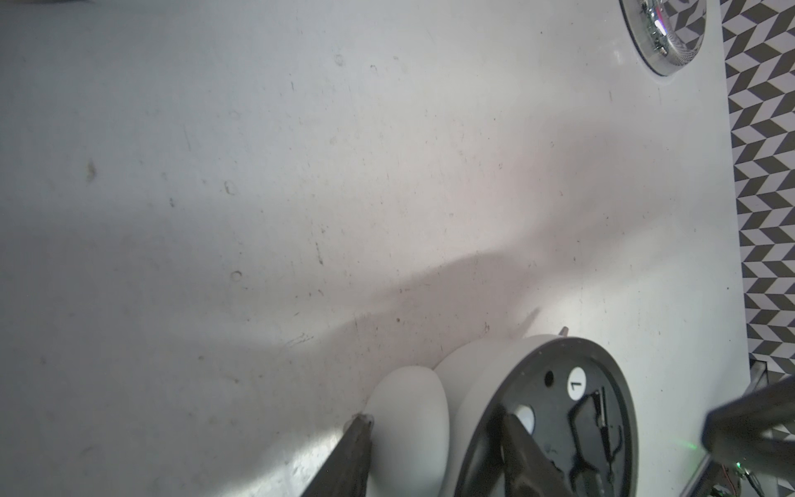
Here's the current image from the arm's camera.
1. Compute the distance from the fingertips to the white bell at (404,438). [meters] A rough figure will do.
0.01
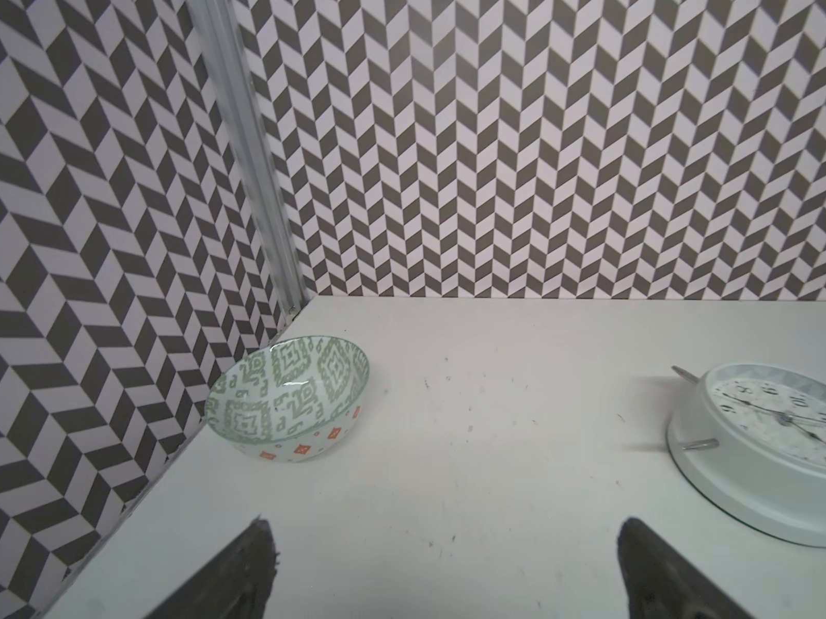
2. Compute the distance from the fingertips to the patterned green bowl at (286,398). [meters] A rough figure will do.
0.26
